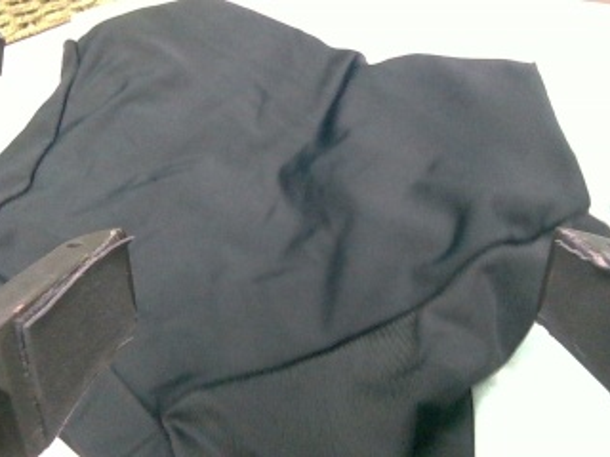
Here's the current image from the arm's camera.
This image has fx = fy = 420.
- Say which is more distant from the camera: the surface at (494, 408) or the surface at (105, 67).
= surface at (105, 67)
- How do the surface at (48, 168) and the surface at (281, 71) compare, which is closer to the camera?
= surface at (48, 168)
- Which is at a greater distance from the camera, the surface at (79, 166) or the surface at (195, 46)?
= surface at (195, 46)
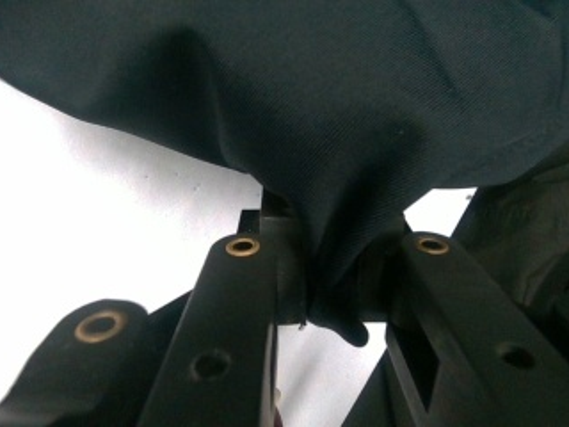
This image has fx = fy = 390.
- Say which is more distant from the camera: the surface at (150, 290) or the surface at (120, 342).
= surface at (150, 290)
